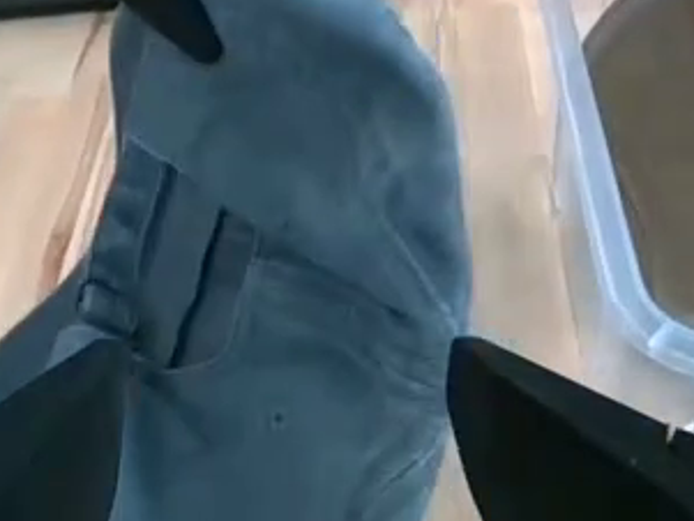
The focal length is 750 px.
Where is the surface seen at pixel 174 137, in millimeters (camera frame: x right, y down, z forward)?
(-54, -38, 226)

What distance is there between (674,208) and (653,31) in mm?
91

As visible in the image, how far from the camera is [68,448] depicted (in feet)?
0.246

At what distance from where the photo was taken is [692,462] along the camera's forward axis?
74 mm

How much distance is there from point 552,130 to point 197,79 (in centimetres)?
35.4

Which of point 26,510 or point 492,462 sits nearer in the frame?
point 26,510

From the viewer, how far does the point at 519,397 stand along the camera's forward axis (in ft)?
0.294

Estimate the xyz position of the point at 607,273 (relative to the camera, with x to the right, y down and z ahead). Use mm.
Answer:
(88, 4, 276)

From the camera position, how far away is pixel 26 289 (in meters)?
0.471

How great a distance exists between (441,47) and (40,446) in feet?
1.800

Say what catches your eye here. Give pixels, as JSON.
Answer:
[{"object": "held hat", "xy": [282, 261]}]

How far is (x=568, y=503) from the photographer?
0.081 meters

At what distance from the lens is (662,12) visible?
0.343 metres

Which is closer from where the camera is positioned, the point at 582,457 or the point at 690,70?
the point at 582,457

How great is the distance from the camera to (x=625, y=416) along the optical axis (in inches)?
3.33

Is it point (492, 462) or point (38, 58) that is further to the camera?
point (38, 58)

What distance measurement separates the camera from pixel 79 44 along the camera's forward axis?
24.55 inches

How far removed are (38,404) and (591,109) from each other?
287 millimetres
